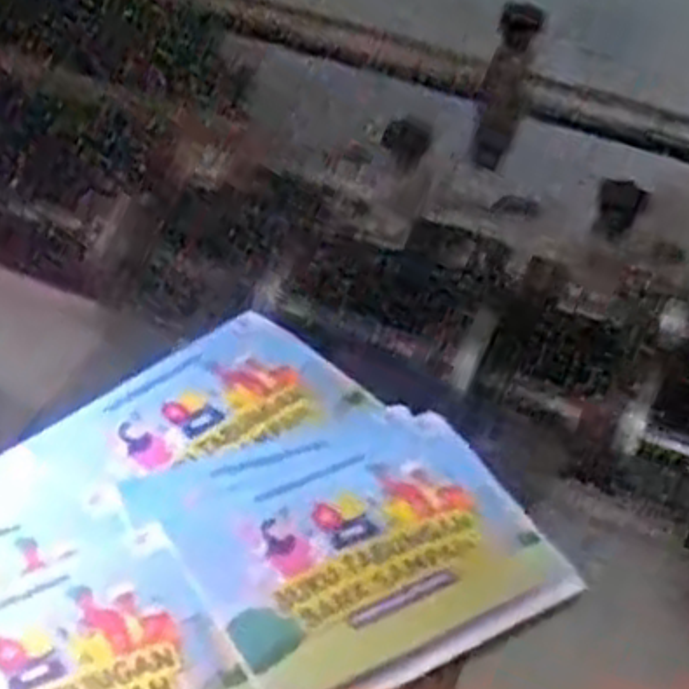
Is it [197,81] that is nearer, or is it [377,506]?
[377,506]

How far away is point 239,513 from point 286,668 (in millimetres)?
84

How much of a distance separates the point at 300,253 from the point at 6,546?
0.764ft

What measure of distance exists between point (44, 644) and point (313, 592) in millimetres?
116

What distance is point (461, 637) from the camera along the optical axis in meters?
0.535

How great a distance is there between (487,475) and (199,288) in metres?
0.217

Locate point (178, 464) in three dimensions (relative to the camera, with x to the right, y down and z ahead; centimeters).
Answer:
(-7.9, 5.7, 58.9)

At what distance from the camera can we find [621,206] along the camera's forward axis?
1.971 ft

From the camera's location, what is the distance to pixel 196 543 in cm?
54.8

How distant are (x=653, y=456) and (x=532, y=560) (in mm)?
131

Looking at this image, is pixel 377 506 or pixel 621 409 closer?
pixel 377 506

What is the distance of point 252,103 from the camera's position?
0.643 metres

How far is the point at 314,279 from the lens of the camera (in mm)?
681

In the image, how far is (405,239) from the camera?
2.124ft

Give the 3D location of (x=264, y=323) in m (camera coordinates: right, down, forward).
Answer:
(-0.043, -0.011, 0.666)

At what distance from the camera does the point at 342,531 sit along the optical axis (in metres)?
0.564

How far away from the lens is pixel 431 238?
0.643 meters

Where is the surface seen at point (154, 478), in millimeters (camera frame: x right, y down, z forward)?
(-89, 63, 579)

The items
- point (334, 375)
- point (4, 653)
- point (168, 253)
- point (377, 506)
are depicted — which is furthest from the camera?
point (168, 253)

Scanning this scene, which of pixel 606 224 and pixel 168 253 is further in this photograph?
pixel 168 253

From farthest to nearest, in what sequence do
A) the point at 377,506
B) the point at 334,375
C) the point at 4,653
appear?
the point at 334,375 > the point at 377,506 > the point at 4,653

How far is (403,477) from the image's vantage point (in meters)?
0.592

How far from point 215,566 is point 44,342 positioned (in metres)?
0.229
